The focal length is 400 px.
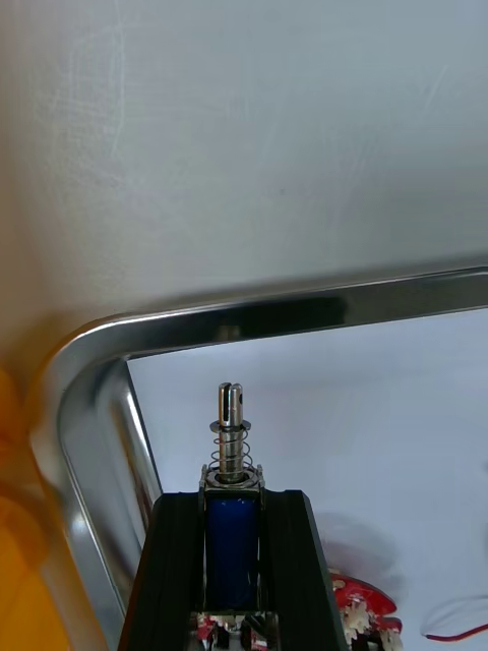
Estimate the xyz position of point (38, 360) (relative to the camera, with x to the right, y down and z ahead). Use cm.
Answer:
(-7.0, 1.6, 14.1)

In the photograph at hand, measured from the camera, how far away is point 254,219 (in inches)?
5.01

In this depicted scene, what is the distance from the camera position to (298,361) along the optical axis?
14.2cm

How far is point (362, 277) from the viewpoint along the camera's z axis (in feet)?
0.442

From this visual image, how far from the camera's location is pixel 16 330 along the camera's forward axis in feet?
0.450

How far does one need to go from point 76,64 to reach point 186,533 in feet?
0.411

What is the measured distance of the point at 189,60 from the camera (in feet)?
0.367

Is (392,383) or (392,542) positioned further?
(392,542)

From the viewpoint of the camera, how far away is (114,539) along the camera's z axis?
0.459ft

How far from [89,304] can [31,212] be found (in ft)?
0.111

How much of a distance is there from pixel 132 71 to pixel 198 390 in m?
0.103

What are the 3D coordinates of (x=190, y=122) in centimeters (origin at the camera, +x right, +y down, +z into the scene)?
(-1.3, -5.7, 11.7)

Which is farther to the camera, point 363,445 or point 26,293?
point 363,445

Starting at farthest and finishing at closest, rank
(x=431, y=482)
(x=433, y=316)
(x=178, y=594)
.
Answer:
1. (x=431, y=482)
2. (x=433, y=316)
3. (x=178, y=594)

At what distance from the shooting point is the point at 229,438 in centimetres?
9.5

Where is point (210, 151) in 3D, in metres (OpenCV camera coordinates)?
(-0.007, -0.049, 0.120)

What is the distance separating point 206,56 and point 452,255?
0.326 feet

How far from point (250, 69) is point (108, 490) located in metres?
0.142

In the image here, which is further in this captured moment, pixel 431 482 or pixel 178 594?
pixel 431 482

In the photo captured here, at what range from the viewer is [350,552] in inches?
6.90

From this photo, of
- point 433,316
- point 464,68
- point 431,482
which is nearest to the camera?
point 464,68

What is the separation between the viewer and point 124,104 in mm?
115

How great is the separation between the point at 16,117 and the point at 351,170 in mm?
101
